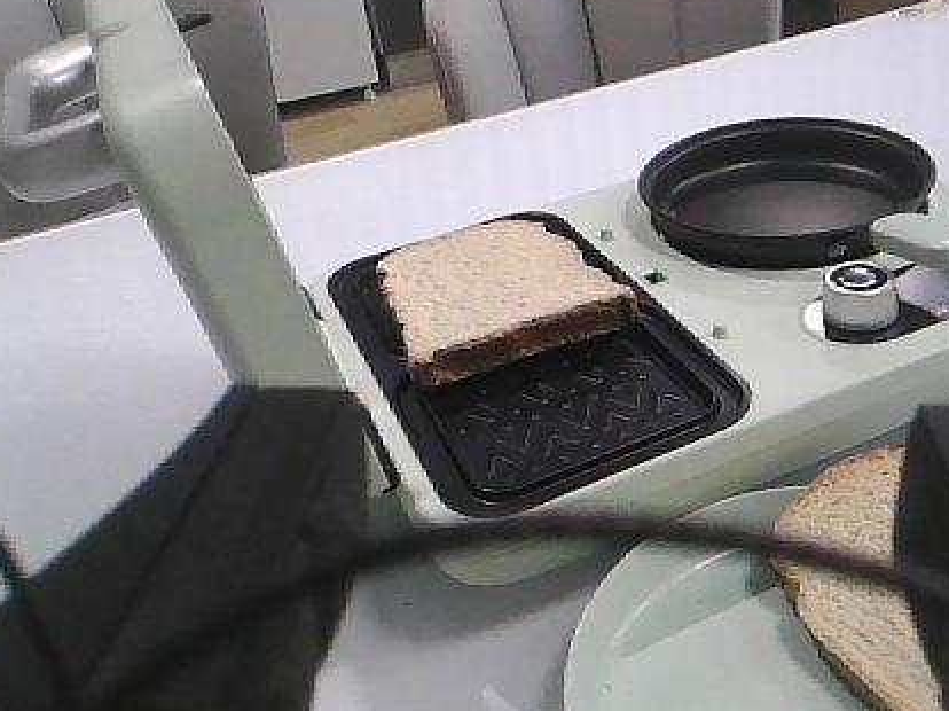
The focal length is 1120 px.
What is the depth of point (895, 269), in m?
0.553
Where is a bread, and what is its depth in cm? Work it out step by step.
Position in the image: (487, 294)
Opposite edges: (400, 323), (585, 264)
Span in the image = √((585 - 400)² + (323 - 264)²) = 194 px
Actual span ≈ 9.5 cm
Distance from the camera = focal length · actual span / span in the image = 1120 · 9.5 / 194 = 54.8 cm
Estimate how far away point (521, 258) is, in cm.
57.2
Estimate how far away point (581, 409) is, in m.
0.484
